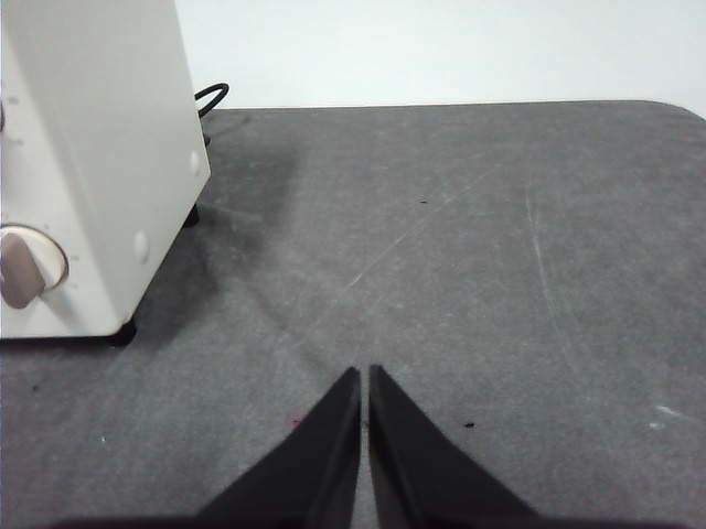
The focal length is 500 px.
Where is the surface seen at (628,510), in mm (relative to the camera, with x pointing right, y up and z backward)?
(114, -106, -213)

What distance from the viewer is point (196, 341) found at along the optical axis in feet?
0.992

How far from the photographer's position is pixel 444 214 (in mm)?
430

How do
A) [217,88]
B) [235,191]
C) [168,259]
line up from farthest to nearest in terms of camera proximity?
[217,88] > [235,191] > [168,259]

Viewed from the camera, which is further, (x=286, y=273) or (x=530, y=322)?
(x=286, y=273)

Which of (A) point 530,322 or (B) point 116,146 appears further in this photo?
(A) point 530,322

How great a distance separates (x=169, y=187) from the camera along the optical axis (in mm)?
331

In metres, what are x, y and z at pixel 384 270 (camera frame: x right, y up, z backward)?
(0.016, -0.006, -0.363)

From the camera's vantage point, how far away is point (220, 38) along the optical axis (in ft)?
2.100

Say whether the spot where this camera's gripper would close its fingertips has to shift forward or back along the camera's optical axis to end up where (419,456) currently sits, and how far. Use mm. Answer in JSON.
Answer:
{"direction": "back", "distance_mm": 44}

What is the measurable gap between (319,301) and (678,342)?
221 mm

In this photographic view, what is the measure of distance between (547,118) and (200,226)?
1.499 feet

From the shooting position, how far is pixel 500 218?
0.423 m

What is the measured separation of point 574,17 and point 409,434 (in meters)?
0.676

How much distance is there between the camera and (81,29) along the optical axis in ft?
0.752

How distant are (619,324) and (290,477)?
292mm

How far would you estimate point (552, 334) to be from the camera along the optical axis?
304mm

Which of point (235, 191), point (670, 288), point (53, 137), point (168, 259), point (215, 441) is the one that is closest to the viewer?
point (53, 137)

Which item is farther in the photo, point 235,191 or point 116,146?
point 235,191

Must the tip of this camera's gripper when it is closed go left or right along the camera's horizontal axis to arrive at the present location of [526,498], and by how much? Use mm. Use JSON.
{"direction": "right", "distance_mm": 71}

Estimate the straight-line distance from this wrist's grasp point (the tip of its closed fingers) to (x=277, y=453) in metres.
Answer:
0.044

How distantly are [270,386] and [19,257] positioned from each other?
135mm

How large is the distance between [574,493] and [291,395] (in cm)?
14.3

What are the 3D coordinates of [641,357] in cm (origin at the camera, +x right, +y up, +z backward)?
(16.0, -5.4, -28.7)

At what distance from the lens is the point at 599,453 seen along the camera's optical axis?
236 mm

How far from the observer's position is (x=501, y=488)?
0.237 ft

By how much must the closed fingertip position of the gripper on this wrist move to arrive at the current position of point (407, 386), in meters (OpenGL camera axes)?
(0.024, -0.038, -0.148)
